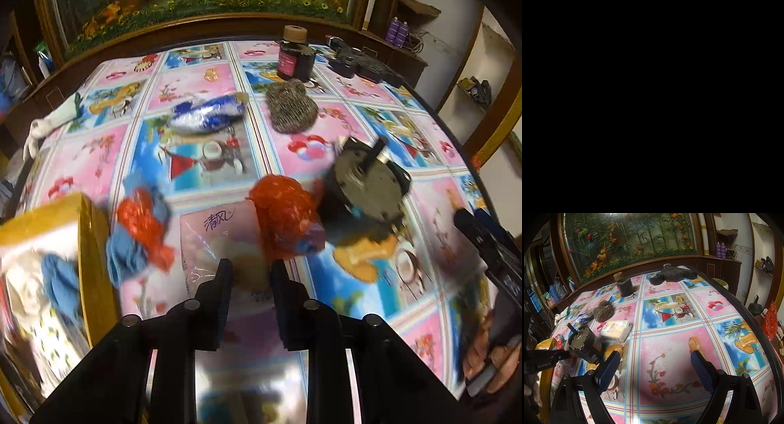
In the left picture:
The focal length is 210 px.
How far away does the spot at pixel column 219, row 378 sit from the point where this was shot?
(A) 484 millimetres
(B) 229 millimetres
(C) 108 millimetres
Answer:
C
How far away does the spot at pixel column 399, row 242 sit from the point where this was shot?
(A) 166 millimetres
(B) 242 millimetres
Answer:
A
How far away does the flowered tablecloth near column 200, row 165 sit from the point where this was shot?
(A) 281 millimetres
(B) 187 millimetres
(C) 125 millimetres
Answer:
B
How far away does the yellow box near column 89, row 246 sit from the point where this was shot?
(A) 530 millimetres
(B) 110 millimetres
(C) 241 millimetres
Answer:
B
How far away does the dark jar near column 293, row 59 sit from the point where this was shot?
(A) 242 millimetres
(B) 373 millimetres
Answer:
A
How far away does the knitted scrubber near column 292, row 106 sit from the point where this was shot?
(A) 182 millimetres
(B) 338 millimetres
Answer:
A
